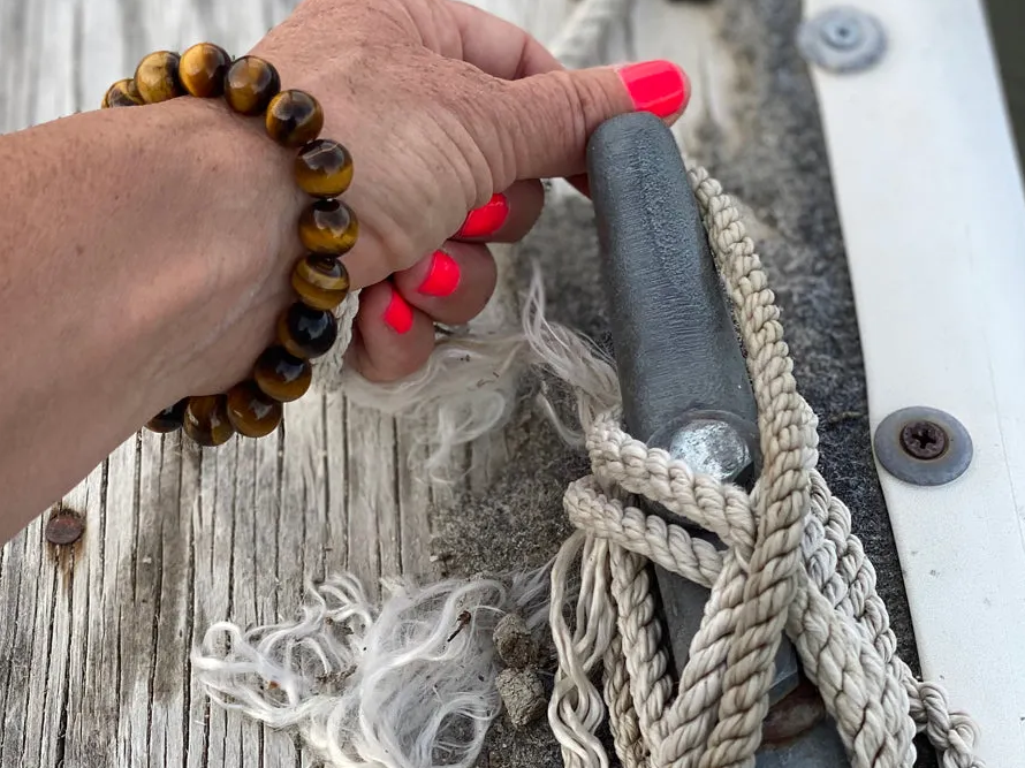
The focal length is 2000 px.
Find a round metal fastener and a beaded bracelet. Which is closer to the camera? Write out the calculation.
Round metal fastener: pixel (924, 446), depth ≈ 42.2 cm
Beaded bracelet: pixel (311, 228), depth ≈ 38.1 cm
Depths: 38.1 < 42.2
Closer to the camera: beaded bracelet
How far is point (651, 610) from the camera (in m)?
0.38
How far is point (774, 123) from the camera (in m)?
0.49
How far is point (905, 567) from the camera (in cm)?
40.7
